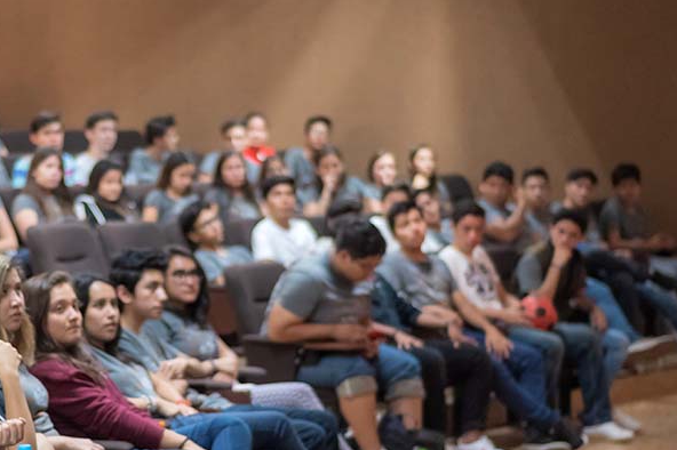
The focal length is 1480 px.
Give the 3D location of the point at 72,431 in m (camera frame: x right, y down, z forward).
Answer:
(-0.67, 0.52, 3.70)

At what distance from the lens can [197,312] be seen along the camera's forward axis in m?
4.80

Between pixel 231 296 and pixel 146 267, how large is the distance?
1365 mm

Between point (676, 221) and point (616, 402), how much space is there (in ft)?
9.87

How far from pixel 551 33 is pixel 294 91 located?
1.79 m

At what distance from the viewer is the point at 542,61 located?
10179 mm

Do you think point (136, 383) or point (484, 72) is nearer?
point (136, 383)

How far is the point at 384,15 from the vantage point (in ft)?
33.5

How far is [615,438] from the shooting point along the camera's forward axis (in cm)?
629

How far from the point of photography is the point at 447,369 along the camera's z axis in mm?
5900

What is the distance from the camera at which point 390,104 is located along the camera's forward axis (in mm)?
10251

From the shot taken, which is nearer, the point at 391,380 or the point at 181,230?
the point at 391,380

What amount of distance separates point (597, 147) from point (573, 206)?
6.45 ft

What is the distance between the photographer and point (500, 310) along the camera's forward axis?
6.24 meters

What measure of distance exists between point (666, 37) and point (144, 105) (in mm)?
3547

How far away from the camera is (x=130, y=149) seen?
9.56 metres

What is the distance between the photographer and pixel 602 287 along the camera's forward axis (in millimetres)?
7100

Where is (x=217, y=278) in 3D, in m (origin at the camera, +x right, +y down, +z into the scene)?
(-0.53, 0.23, 6.49)

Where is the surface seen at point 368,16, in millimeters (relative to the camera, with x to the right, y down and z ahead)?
(205, -1427, 10229)

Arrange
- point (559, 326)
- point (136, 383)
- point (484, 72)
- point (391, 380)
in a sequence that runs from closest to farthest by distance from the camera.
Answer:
point (136, 383)
point (391, 380)
point (559, 326)
point (484, 72)

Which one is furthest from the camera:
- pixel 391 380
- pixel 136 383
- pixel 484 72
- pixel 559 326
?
pixel 484 72

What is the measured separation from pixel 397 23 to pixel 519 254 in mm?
3169

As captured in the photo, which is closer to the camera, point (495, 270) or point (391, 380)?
point (391, 380)
